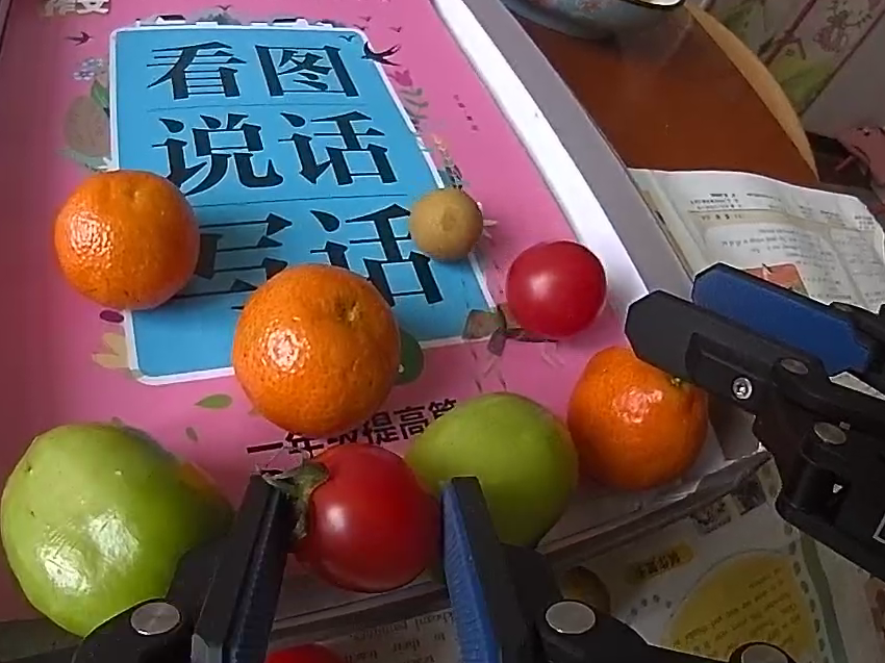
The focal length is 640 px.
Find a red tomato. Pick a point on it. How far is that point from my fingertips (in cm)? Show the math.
Where the fingertips would meet: pixel (369, 498), depth ≈ 13.1 cm
Red tomato: pixel (553, 283), depth ≈ 19.0 cm
Ahead = object depth - fingertip depth = 19.0 - 13.1 = 5.9 cm
Right of the fingertips ≈ 5.6 cm
Down from the fingertips ≈ -4.9 cm
Straight-line distance = √(ahead² + right² + down²) = √(5.9² + 5.6² + (-4.9)²) = 9.5 cm
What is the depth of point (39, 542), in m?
0.10
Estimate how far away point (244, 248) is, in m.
0.19
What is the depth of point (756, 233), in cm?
30.1
